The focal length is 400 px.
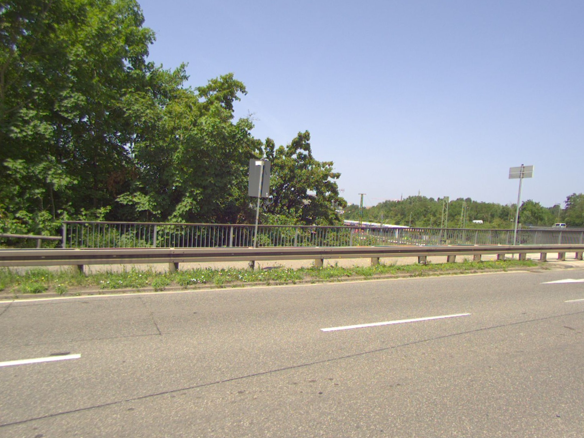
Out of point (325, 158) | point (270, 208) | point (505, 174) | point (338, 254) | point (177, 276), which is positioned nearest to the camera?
point (177, 276)

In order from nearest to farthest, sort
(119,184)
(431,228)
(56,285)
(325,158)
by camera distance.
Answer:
(56,285) → (119,184) → (431,228) → (325,158)

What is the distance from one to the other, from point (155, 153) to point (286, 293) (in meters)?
7.03

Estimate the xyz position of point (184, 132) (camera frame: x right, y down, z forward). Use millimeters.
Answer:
(-3346, -2580, 12281)

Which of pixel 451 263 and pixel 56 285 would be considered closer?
pixel 56 285

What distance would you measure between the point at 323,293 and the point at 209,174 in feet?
20.5

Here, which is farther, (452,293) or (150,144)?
(150,144)

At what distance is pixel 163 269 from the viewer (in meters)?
9.14

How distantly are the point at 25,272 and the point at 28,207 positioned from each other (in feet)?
19.6

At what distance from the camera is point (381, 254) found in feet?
38.7

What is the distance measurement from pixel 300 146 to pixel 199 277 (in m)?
11.6

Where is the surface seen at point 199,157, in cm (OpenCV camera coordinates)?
(-293, -187, 1248)

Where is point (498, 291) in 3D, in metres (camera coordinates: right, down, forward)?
(4.51, 1.53, 9.04)

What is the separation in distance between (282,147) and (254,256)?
10.0 meters

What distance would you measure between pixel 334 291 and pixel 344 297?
56cm

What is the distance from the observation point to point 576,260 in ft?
54.5

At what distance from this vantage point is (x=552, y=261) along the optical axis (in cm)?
1561

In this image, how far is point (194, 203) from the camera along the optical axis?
41.6 feet

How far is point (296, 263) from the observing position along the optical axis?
11.9 metres

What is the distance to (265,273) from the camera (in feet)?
31.7

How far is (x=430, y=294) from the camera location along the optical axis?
28.0 ft

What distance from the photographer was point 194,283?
8.48 meters
